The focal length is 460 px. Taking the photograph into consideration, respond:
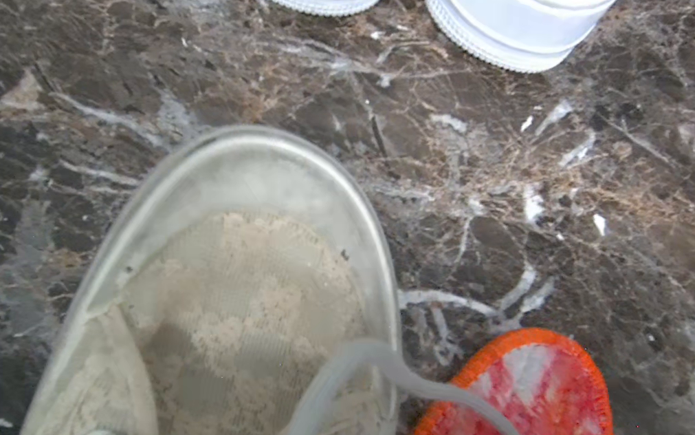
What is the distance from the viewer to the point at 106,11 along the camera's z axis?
0.18 metres

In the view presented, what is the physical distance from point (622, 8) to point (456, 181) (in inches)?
4.95

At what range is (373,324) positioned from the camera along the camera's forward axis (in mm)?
145

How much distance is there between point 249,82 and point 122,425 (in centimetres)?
13.3

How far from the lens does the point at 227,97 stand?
0.19 m

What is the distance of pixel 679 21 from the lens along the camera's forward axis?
0.26 meters

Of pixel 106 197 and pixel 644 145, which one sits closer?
pixel 106 197

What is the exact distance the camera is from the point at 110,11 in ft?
0.61

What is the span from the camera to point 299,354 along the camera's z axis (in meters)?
0.14

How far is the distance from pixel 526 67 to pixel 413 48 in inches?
1.89

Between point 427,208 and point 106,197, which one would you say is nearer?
point 106,197

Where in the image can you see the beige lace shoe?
(221,337)

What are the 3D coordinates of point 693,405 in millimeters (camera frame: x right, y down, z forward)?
(139, 72, 192)

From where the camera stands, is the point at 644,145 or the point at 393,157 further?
the point at 644,145

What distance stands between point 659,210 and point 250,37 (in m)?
0.19

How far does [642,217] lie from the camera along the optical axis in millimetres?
215

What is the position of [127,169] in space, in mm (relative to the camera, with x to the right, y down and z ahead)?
(-81, -16, 167)

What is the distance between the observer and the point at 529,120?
0.712 feet
